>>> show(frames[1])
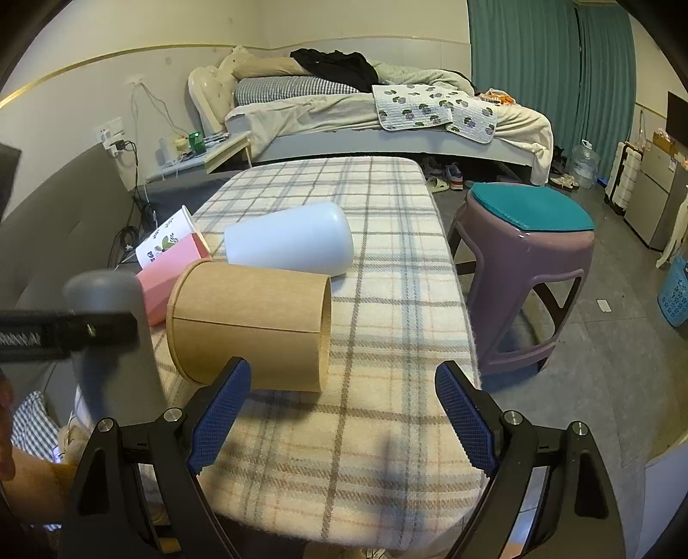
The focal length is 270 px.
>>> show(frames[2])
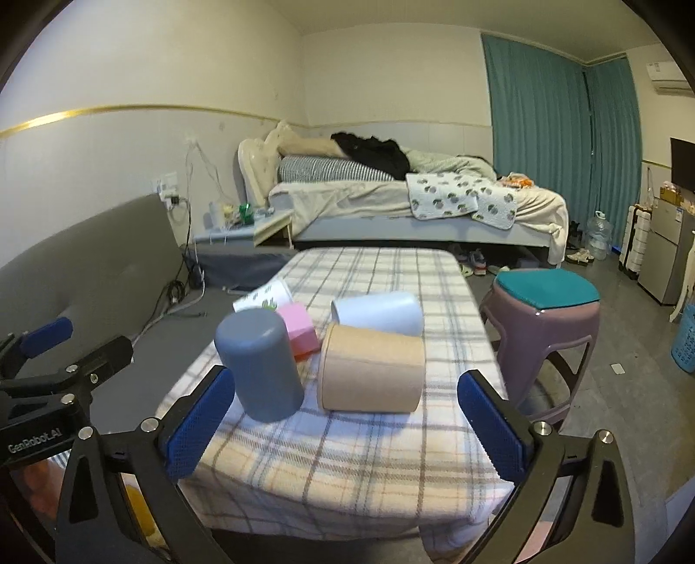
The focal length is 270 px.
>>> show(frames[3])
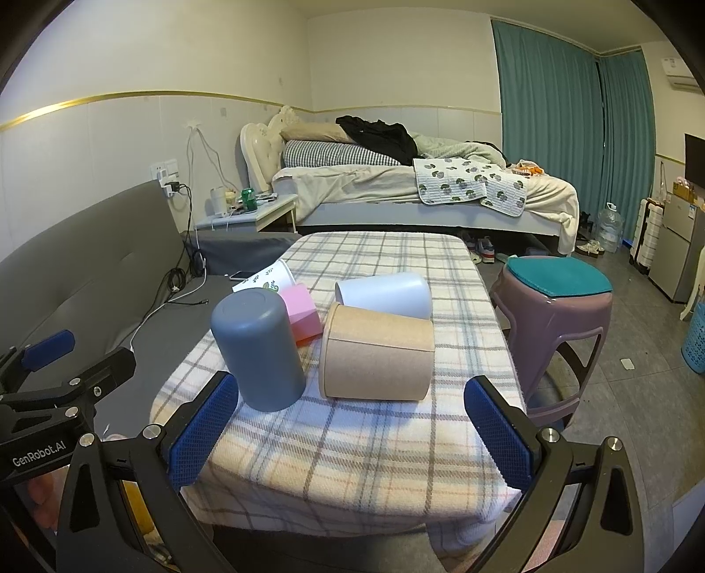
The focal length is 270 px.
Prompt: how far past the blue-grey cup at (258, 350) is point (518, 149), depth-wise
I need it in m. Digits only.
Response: 2.108

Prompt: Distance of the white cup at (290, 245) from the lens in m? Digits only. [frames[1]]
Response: 0.202

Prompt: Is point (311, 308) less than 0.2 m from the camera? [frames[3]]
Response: No.

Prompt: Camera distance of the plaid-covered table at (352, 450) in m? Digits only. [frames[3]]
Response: 0.198

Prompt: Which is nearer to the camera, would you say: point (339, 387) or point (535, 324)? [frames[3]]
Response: point (339, 387)

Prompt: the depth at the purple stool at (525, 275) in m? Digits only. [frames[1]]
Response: 0.394

